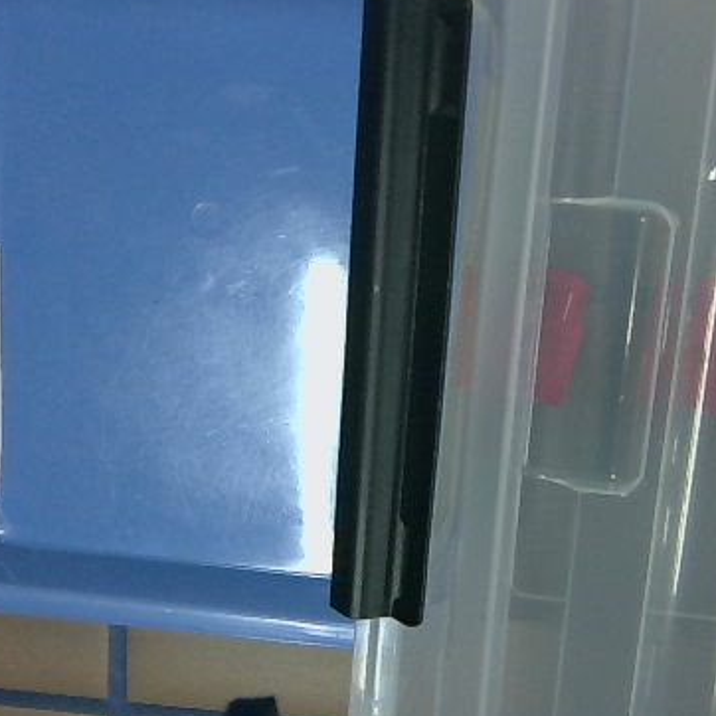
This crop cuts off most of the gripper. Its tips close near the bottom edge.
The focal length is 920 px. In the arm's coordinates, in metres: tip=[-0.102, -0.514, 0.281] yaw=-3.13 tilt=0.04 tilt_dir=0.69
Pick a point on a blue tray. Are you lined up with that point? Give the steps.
Blue tray: pixel (129, 78)
Where the gripper would land: (534, 421)
Offset right in the image ≈ -0.181 m
Offset up in the image ≈ 0.162 m
Image right, in the arm's axes = (cos(yaw), sin(yaw)) = (cos(-3.13), sin(-3.13)) = (-1.000, -0.012)
Image up, in the arm's axes = (-sin(yaw), cos(yaw)) = (0.012, -1.000)
Move = offset right × image right + offset up × image up = -0.181 × (-1.000, -0.012) + 0.162 × (0.012, -1.000) = (0.183, -0.160) m
New position = tip + move = (-0.102, -0.514) + (0.183, -0.160) = (0.081, -0.674) m
Distance to move = √(0.183² + (-0.160)²) = 0.243 m
Lined up (within 0.02 m)? 0.243 ≥ 0.02, so no
